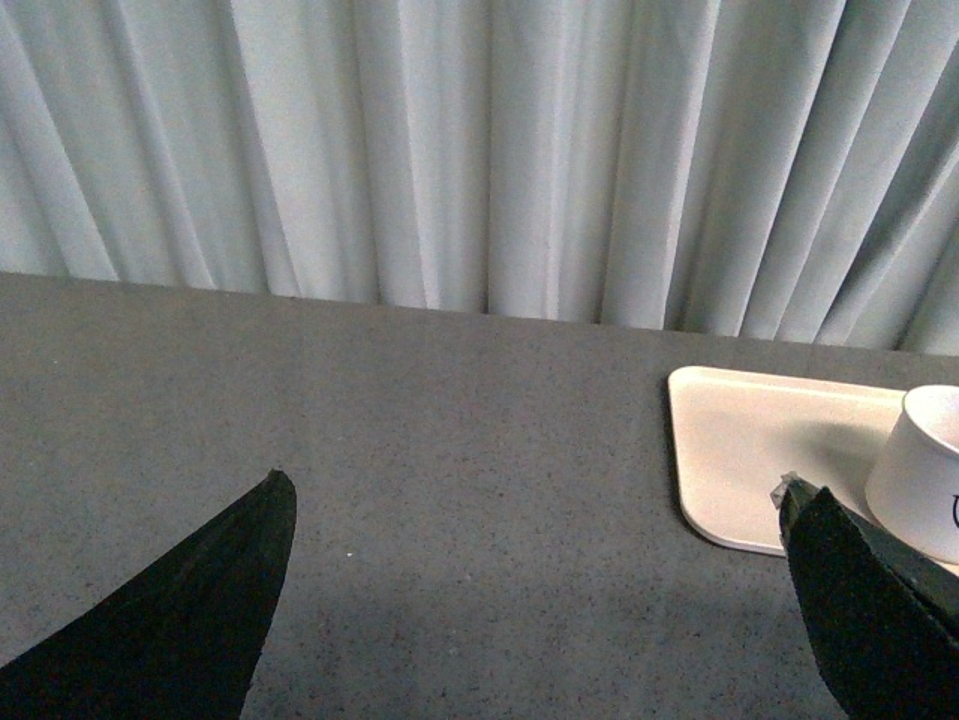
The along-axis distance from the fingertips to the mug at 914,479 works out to 21 centimetres.
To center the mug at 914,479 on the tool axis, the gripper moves 26 centimetres right and 18 centimetres down.
